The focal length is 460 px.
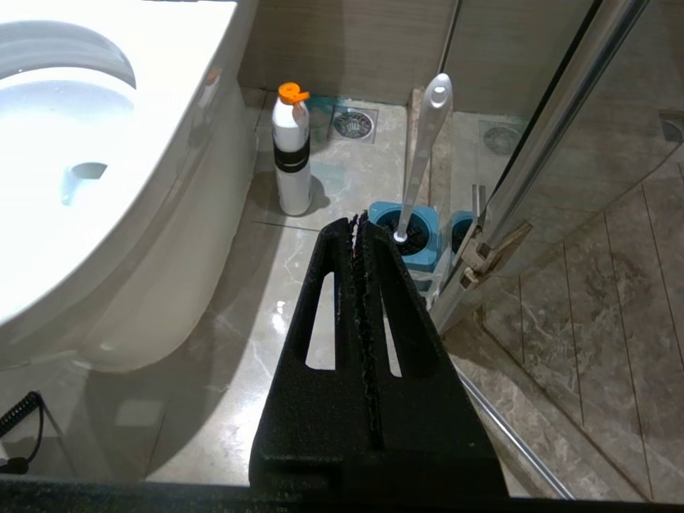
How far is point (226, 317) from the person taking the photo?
758 mm

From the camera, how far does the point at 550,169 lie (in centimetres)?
35.9

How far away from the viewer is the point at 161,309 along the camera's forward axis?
638mm

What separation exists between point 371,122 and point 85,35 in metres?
0.60

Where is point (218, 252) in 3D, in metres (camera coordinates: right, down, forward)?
(-0.212, -0.007, 0.756)

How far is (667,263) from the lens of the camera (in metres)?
0.84

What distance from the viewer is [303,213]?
34.05 inches

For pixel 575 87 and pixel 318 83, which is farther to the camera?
pixel 318 83

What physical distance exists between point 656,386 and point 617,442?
0.388 ft

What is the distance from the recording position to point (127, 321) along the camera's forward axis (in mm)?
566

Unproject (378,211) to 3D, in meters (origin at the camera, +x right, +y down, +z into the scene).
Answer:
(0.050, -0.065, 0.673)

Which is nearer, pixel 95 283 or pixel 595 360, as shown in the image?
pixel 95 283

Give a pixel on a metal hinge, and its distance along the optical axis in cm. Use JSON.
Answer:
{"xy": [489, 250], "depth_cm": 46.3}

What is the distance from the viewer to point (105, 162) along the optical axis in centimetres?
61.6

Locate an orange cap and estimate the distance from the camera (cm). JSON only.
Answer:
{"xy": [290, 93], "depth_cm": 64.0}

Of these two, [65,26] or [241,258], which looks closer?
[65,26]

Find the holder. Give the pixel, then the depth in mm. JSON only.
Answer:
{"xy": [411, 238], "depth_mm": 651}

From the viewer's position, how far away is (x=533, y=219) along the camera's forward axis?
1.396ft

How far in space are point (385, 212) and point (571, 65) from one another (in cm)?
39.5

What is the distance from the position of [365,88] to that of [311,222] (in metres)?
0.34
